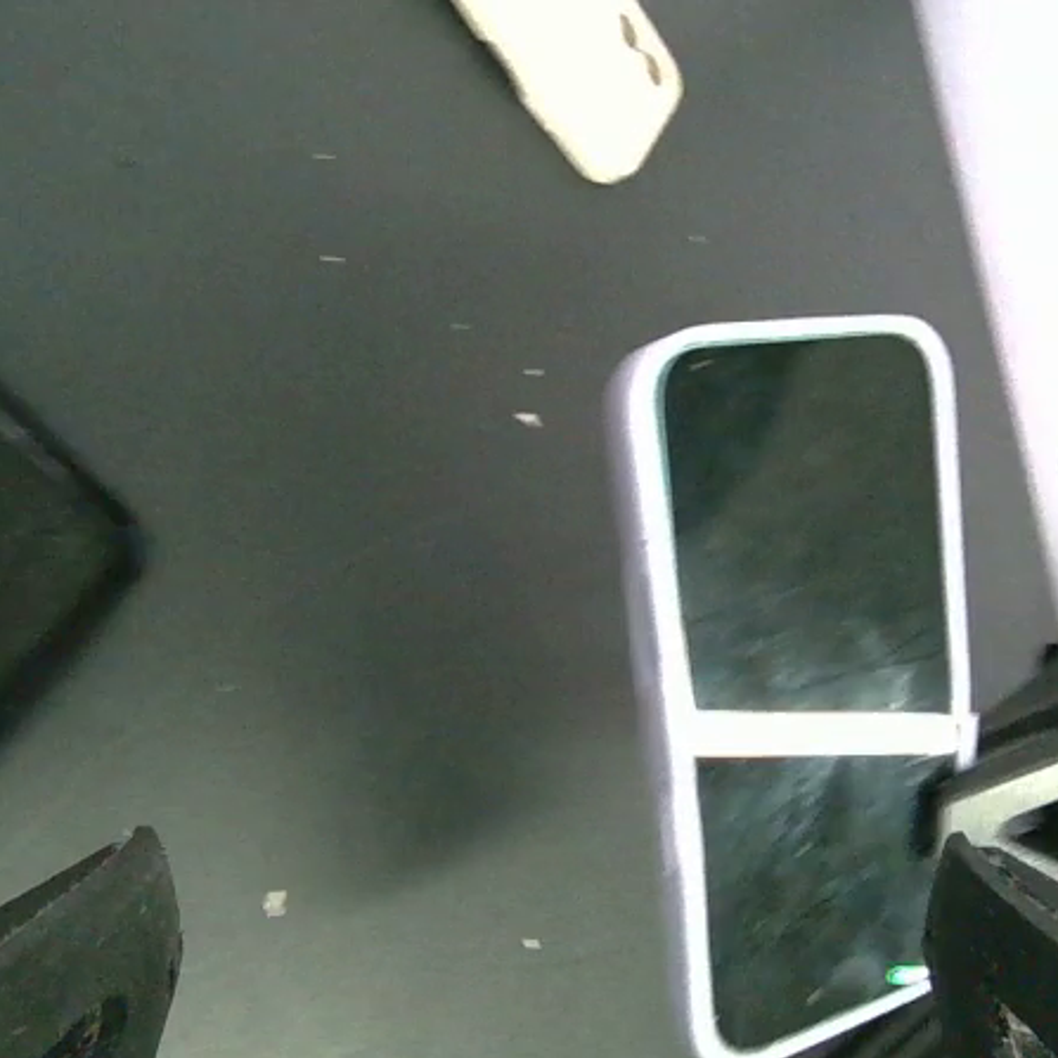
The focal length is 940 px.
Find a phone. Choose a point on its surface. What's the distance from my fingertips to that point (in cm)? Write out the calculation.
Where the fingertips would meet: pixel (552, 898), depth ≈ 9.6 cm
Phone: pixel (784, 448), depth ≈ 17.7 cm
Ahead = object depth − fingertip depth = 17.7 − 9.6 = 8.1 cm
Right of the fingertips ≈ 4.5 cm
Down from the fingertips ≈ -5.7 cm
Total distance = √(ahead² + right² + down²) = √(8.1² + 4.5² + (-5.7)²) = 10.9 cm
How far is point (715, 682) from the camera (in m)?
0.17
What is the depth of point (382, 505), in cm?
25.8
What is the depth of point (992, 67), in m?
0.73
